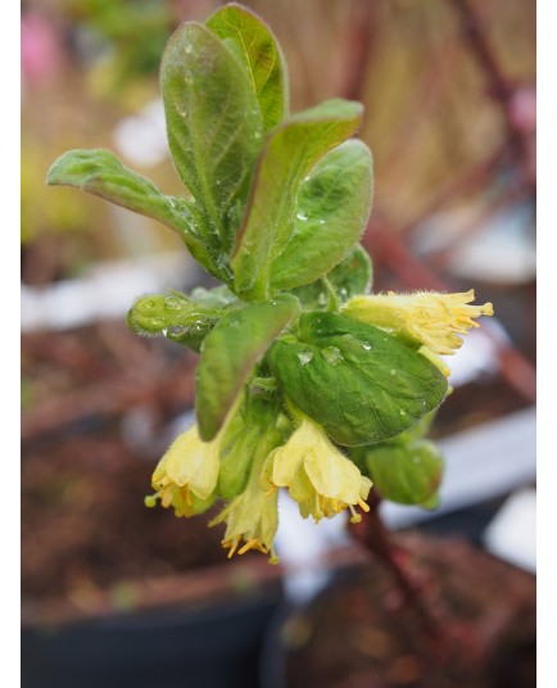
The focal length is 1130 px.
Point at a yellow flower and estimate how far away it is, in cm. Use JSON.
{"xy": [421, 316], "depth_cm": 13.1}
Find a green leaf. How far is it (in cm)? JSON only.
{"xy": [212, 127], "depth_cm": 12.5}
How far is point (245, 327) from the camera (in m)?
0.123
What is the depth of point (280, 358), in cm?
13.1
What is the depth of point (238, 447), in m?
0.134
